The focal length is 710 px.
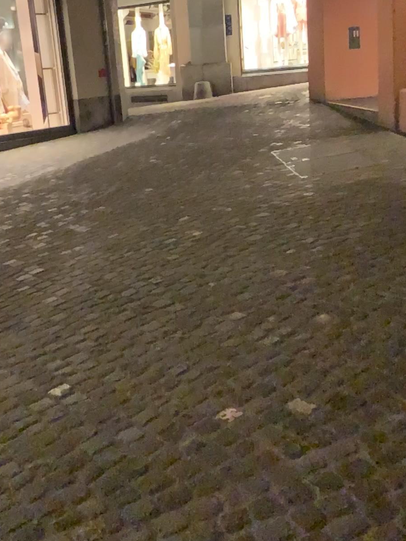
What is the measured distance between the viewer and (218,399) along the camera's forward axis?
279cm

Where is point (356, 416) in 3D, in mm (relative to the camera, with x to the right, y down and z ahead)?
(526, 501, 2510)

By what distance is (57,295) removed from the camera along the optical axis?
165 inches

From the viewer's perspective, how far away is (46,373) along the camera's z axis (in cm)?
323

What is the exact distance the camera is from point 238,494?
2.23m

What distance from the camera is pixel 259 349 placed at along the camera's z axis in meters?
3.13

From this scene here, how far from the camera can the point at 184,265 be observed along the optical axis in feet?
14.2

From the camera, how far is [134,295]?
13.1 ft

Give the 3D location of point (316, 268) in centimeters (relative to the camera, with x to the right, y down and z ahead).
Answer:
(61, -1, 392)

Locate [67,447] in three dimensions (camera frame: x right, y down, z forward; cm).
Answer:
(-49, 64, 262)

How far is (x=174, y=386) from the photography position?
2.95 metres

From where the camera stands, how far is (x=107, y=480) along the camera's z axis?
2.40 m
